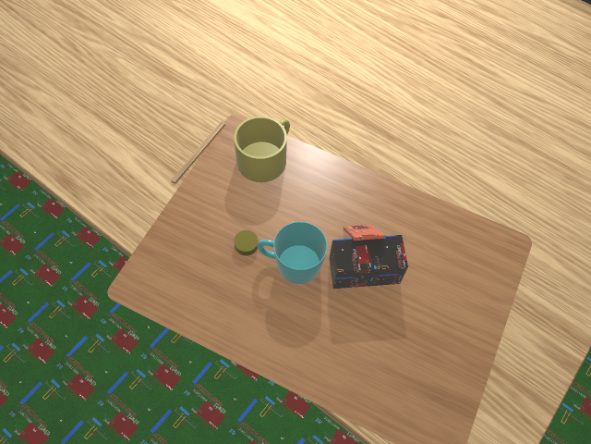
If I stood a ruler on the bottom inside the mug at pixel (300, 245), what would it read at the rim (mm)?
69

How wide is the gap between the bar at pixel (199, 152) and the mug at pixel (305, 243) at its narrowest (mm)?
207

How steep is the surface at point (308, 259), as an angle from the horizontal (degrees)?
0

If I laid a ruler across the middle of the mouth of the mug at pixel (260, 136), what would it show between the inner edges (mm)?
82

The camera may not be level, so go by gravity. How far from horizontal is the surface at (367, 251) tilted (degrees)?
0

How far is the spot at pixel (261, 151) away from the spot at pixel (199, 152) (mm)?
113

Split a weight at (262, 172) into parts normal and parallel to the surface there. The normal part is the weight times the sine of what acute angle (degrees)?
0

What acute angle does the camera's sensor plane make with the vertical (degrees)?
61

